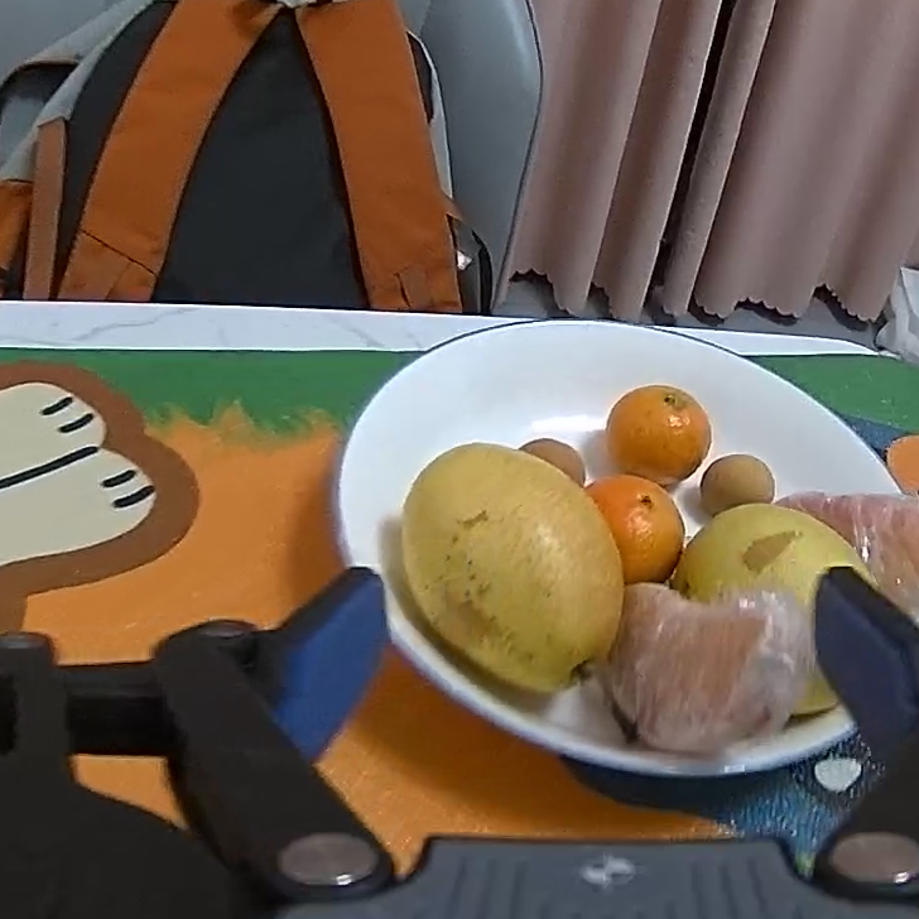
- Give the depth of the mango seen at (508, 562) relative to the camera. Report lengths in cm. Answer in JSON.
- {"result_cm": 24.8}
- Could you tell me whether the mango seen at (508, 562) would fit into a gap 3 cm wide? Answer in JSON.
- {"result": false}
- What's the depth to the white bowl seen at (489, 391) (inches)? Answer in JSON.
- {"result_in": 13.9}
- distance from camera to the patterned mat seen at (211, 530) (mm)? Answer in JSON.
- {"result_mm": 305}
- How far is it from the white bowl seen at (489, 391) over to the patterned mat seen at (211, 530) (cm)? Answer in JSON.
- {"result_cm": 11.6}
